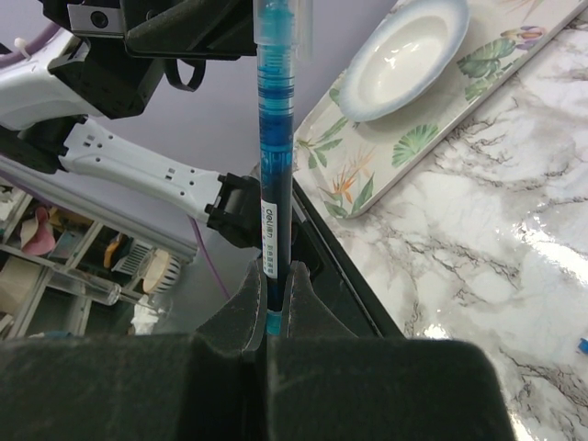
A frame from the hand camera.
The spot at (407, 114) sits 49.7 centimeters from the camera.
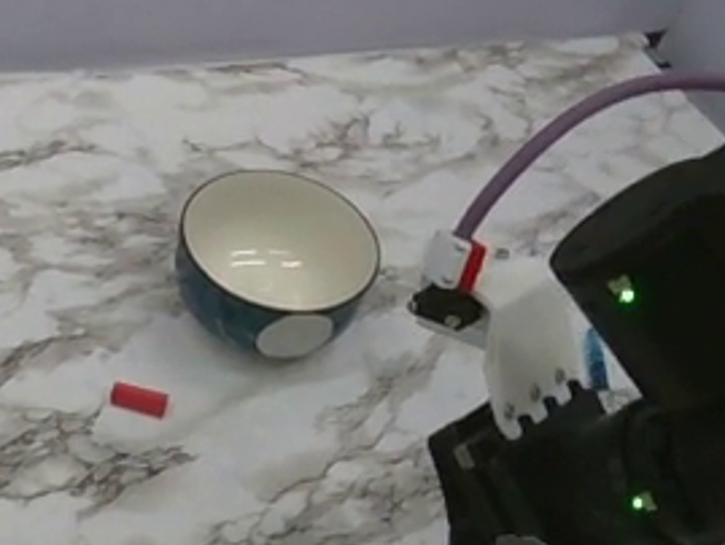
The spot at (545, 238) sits 76.5 centimeters from the camera.
